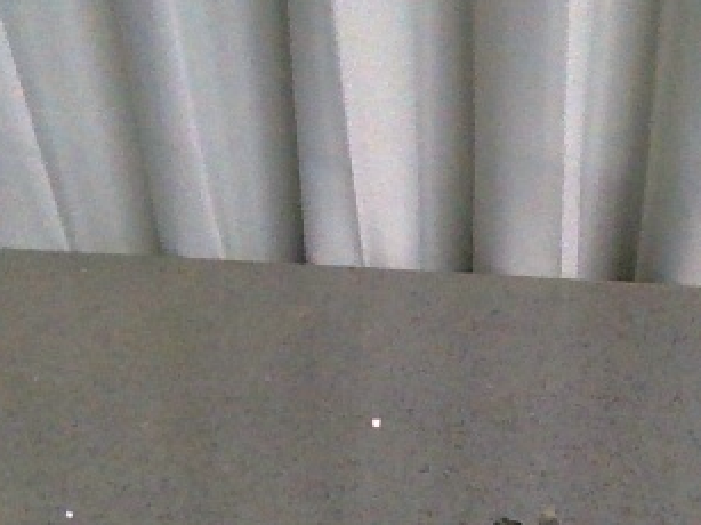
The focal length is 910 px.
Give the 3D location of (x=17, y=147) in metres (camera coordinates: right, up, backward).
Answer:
(-0.247, 0.084, -0.719)

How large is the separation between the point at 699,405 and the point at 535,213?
0.663 feet

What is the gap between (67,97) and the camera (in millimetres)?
707

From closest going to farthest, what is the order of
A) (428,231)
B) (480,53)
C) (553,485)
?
1. (553,485)
2. (480,53)
3. (428,231)

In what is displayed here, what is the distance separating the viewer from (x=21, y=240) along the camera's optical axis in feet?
2.51

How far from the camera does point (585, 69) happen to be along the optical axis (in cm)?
62.5

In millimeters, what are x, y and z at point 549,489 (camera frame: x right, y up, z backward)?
(103, -117, -457)

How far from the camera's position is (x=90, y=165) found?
73.3 centimetres

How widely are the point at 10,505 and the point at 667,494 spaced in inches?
13.36

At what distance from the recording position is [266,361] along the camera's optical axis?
0.59 m

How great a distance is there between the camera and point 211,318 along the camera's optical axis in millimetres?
648

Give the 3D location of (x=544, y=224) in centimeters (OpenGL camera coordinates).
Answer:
(14.3, 2.7, -66.6)

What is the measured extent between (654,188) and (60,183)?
45.3 cm

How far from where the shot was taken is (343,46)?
2.040 feet

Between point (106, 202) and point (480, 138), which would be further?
point (106, 202)

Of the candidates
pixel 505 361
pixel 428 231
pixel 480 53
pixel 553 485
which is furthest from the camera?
pixel 428 231

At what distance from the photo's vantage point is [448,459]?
484mm

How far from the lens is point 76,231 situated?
761mm

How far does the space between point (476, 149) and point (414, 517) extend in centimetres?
31.4

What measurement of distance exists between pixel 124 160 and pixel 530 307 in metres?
0.33

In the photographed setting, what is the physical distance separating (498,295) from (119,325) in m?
0.27

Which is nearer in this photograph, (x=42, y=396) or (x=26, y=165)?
(x=42, y=396)

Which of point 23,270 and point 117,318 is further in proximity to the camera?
point 23,270
